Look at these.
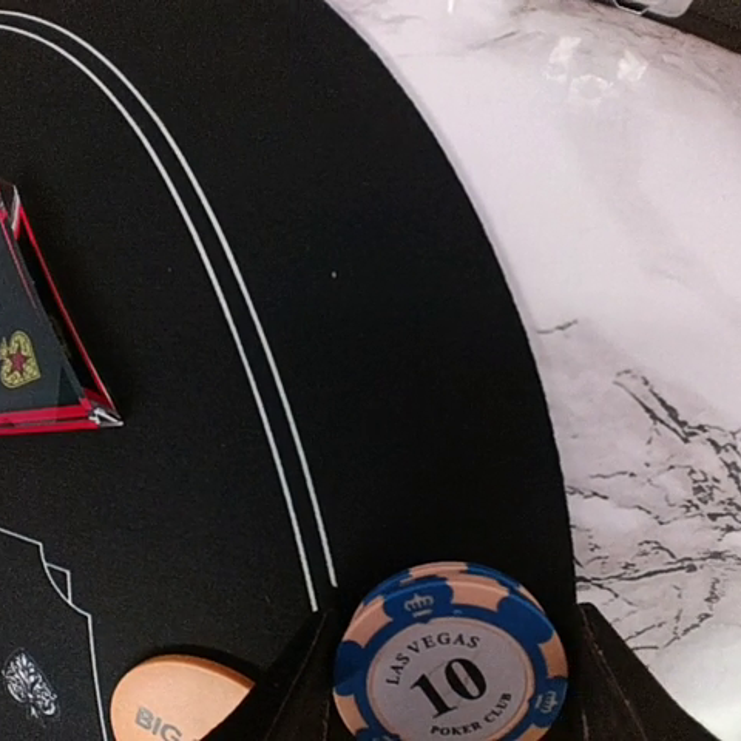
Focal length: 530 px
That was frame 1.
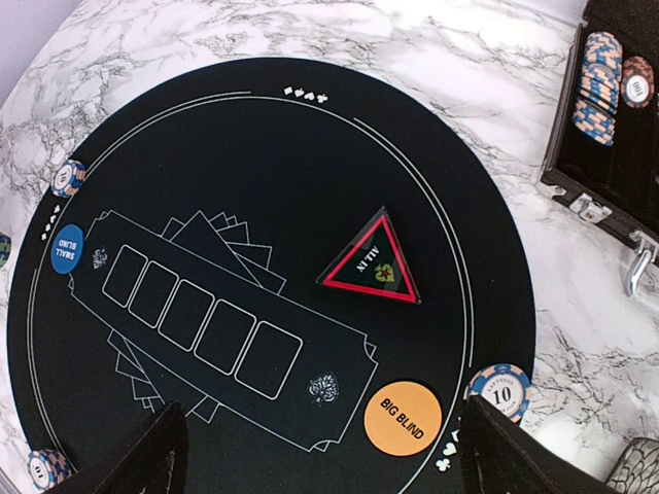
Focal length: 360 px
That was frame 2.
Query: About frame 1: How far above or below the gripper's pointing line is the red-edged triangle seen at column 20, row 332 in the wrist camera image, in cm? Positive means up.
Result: +5.5
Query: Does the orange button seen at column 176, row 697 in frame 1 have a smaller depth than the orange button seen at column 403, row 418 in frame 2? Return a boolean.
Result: True
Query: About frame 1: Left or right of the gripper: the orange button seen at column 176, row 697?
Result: left
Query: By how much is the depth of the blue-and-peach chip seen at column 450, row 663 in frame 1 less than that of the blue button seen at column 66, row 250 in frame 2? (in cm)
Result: 20.0
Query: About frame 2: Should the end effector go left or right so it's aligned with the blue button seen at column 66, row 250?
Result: left
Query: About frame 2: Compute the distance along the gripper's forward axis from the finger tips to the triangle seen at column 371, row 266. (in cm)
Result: 13.8
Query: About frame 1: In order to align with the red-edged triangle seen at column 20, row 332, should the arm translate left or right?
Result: left
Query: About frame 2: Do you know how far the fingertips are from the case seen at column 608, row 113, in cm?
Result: 30.6
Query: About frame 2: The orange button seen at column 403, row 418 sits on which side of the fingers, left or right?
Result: right
